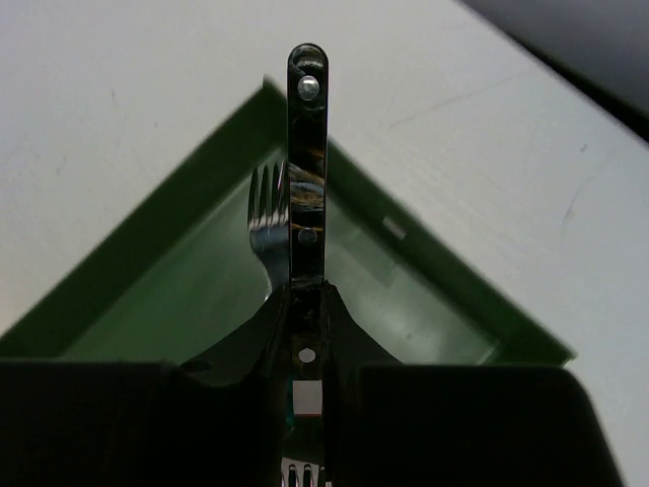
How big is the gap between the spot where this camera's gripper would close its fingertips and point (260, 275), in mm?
87

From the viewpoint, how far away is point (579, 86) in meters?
0.260

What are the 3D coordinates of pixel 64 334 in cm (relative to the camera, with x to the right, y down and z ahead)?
(-13.9, 4.5, 21.0)

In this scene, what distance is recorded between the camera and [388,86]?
0.252 meters

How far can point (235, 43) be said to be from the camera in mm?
259

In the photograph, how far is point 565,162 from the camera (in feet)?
0.800

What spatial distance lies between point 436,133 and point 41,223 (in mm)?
251

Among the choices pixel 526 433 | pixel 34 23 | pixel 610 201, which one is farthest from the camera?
pixel 34 23

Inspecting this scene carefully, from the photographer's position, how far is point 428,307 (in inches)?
8.98

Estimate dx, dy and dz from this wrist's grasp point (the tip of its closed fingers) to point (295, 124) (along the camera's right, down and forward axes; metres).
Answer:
(-0.002, -0.053, -0.035)

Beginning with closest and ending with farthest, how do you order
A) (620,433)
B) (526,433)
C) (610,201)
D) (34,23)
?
(526,433) → (620,433) → (610,201) → (34,23)

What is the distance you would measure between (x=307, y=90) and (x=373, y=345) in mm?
72

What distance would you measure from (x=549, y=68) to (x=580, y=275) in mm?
140

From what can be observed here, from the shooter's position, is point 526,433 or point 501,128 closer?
point 526,433

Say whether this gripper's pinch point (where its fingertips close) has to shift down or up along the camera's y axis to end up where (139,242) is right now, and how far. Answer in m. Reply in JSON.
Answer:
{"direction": "up", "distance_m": 0.020}

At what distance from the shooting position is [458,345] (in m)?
0.224

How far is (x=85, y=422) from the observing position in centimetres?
3.1

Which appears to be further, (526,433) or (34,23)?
(34,23)

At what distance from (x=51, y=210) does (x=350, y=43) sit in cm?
21.6

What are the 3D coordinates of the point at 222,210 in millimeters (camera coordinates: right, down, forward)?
(-61, -23, 238)

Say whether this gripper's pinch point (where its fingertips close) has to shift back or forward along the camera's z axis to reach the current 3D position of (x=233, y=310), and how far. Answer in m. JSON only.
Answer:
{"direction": "forward", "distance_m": 0.080}

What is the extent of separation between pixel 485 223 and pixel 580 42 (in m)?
0.125

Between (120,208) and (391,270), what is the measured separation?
169mm

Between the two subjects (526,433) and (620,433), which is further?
(620,433)

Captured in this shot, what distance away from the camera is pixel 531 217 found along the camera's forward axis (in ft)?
0.782

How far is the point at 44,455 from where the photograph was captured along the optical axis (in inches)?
1.17

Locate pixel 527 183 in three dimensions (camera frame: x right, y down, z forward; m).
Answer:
(0.125, -0.041, 0.242)
